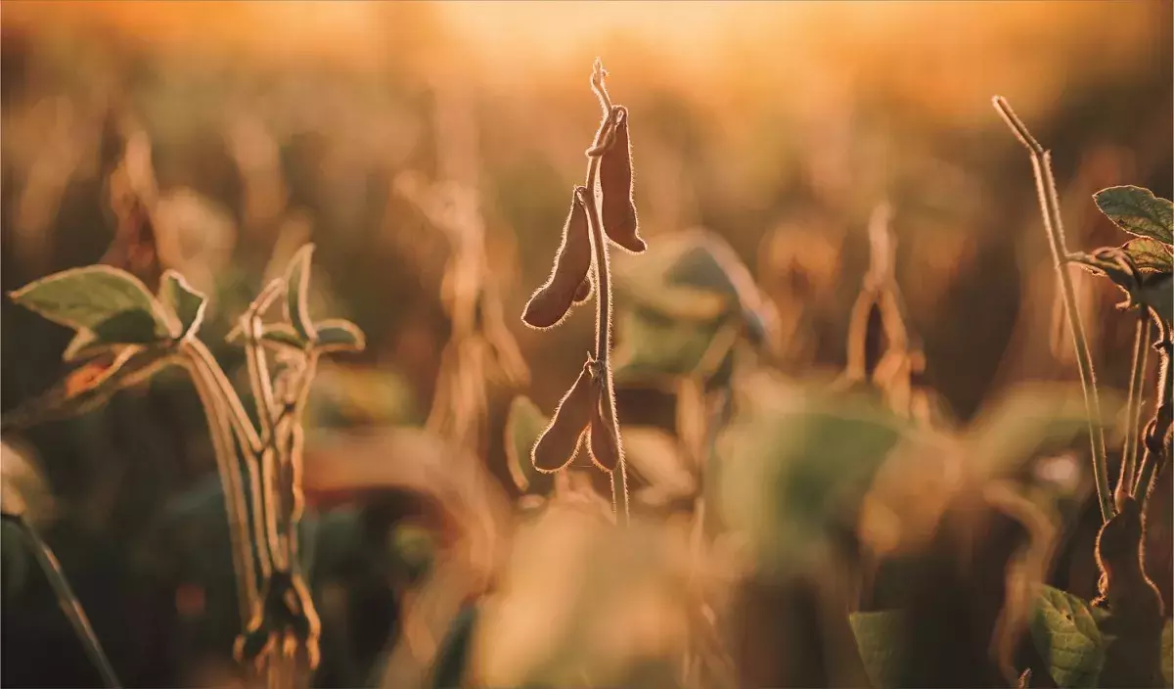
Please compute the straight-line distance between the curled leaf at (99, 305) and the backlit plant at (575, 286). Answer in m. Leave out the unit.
0.159

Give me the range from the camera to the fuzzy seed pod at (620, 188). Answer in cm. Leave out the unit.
43.1

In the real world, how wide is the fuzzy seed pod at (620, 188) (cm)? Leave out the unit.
0.9

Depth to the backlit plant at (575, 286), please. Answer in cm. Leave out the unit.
42.6

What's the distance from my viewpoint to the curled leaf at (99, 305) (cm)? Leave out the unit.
46.7

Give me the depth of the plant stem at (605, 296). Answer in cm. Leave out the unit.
41.9

